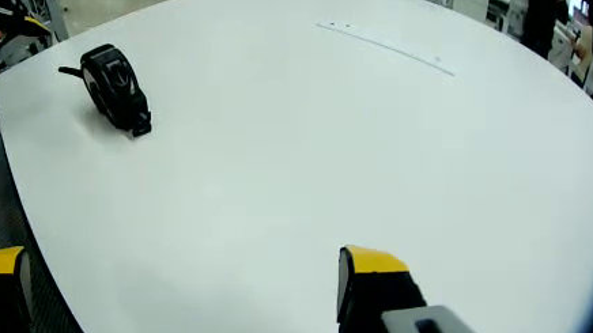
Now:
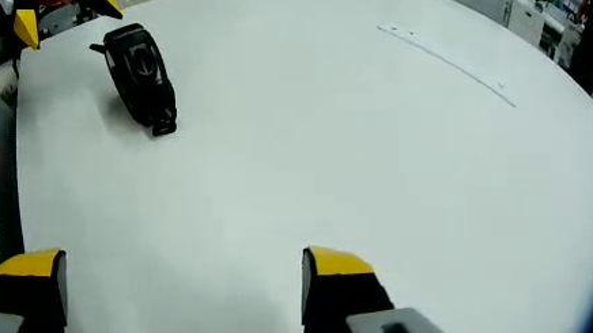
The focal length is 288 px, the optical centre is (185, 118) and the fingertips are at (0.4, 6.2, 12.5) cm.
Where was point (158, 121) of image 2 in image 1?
[136, 124]
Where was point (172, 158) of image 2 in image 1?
[151, 153]
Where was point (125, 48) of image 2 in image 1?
[103, 65]
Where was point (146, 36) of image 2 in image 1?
[118, 53]
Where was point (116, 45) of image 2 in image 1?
[94, 63]
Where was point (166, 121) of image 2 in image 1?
[142, 123]
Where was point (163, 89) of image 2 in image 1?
[137, 96]
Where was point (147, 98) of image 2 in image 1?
[124, 106]
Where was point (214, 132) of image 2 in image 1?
[184, 128]
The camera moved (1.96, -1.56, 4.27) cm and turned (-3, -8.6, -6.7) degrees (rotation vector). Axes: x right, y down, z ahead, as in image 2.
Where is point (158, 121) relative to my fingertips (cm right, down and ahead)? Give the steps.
Same point in image 1: (136, 124)
Lens distortion: small
Corrected for the turn = (136, 124) rotated by (3, 8.6, 6.7) degrees = (180, 106)
Parallax in x = 180 - 158 = 22 px
Pixels from centre = 180 - 185 = -5 px
Depth = (focal length · move right - pixels from centre · move ahead) / parallax = (288 · 1.96 - (-5) · 4.27) / 22 = (564.48 - (-21.35)) / 22 = 585.83 / 22 = 26.6 cm
Right of the camera = (x - centre x) · depth / focal length = (158 - 185) · 26.6 / 288 = -2.5 cm
Down from the camera = (y - centre y) · depth / focal length = (121 - 118) · 26.6 / 288 = 0.3 cm
From the fingertips = (right, down, depth) - fingertips = (-2.5, 0.3, 26.6) - (0.4, 6.2, 12.5) = (-2.9, -5.9, 14.1) cm
Between the fingers? no
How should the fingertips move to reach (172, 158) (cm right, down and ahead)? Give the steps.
Same point in image 1: (151, 153)
Lens distortion: small
Corrected for the turn = (151, 153) rotated by (3, 8.6, 6.7) degrees = (191, 136)
Parallax in y = 136 - 158 = -22 px
Pixels from centre = 136 - 118 = 18 px
Depth = (focal length · move down - pixels from centre · move ahead) / parallax = (288 · (-1.56) - 18 · 4.27) / (-22) = (-449.28 - 76.86) / (-22) = -526.14 / (-22) = 23.9 cm
Right of the camera = (x - centre x) · depth / focal length = (172 - 185) · 23.9 / 288 = -1.1 cm
Down from the camera = (y - centre y) · depth / focal length = (158 - 118) · 23.9 / 288 = 3.3 cm
From the fingertips = (right, down, depth) - fingertips = (-1.1, 3.3, 23.9) - (0.4, 6.2, 12.5) = (-1.5, -2.9, 11.4) cm
Between the fingers? no
